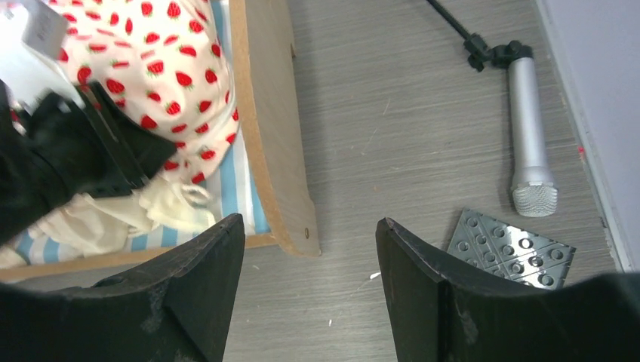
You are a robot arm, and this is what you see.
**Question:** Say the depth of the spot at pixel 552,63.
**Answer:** 46 cm.

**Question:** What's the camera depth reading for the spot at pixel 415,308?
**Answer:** 9 cm.

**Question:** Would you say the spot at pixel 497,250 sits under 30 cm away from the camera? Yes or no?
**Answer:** No.

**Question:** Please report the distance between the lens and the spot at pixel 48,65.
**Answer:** 23 cm.

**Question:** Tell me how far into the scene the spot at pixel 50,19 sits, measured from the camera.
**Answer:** 23 cm.

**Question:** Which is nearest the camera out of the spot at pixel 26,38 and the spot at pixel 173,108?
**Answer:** The spot at pixel 26,38.

